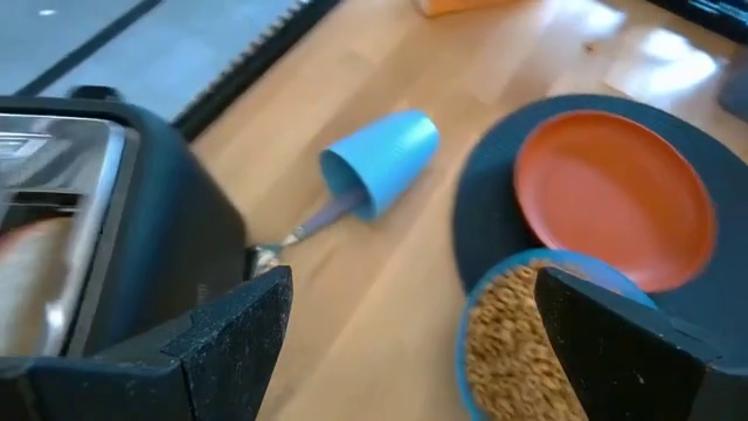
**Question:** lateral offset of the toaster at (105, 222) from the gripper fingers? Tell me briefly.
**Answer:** Around 13.8 cm to the left.

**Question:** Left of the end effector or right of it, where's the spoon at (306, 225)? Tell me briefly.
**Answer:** From what I can see, left.

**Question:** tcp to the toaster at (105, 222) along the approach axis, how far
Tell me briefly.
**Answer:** Approximately 6.7 cm.

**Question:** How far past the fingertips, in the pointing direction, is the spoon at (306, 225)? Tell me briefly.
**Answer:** Approximately 24.9 cm.

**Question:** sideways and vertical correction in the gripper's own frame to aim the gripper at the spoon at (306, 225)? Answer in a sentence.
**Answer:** It's 8.0 cm to the left and 8.1 cm down.

